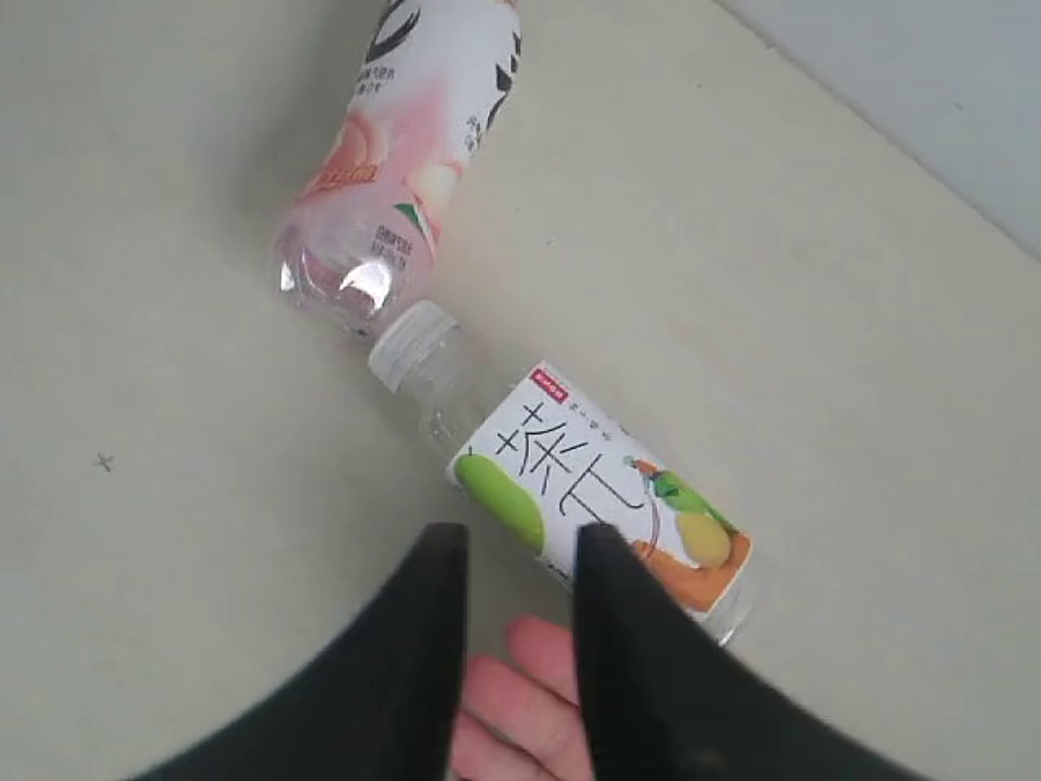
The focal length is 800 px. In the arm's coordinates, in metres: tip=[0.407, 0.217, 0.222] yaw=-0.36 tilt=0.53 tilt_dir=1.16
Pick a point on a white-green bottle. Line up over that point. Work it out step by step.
White-green bottle: at (604, 495)
Spot straight below the gripper: (486, 524)
Gap right in the picture ≈ 0.043 m
Gap up in the picture ≈ 0.013 m
Picture right, in the arm's axes = (cos(yaw), sin(yaw)) = (cos(-0.36), sin(-0.36)) = (0.936, -0.352)
Picture up, in the arm's axes = (-sin(yaw), cos(yaw)) = (0.352, 0.936)
Move = gap right * picture right + gap up * picture up = 0.043 * (0.936, -0.352) + 0.013 * (0.352, 0.936) = (0.045, -0.003) m
Goal = tip + move = (0.407, 0.217) + (0.045, -0.003) = (0.452, 0.214) m
Length of the move = sqrt(0.045^2 + (-0.003)^2) = 0.045 m
Lined up before moving (within 0.02 m)? 0.045 >= 0.02, so no
